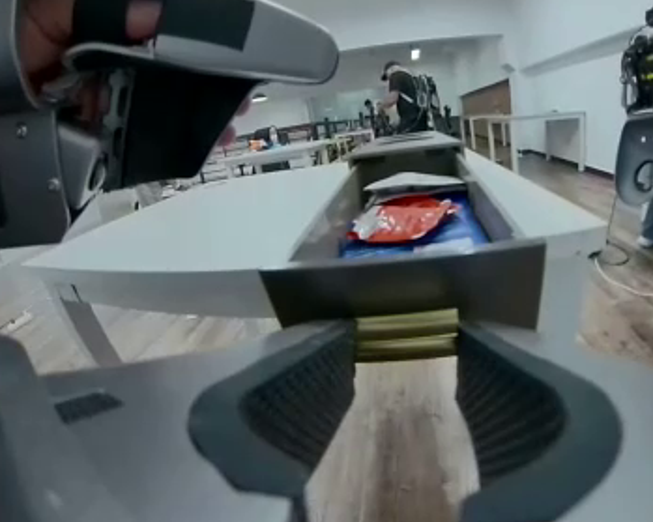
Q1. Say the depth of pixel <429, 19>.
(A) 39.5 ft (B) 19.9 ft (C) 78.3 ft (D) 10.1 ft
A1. (D) 10.1 ft

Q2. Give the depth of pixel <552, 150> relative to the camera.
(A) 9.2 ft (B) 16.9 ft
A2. (A) 9.2 ft

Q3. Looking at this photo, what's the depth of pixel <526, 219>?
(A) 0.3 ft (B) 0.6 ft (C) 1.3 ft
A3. (B) 0.6 ft

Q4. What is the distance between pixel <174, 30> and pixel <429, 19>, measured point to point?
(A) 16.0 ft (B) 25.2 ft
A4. (A) 16.0 ft

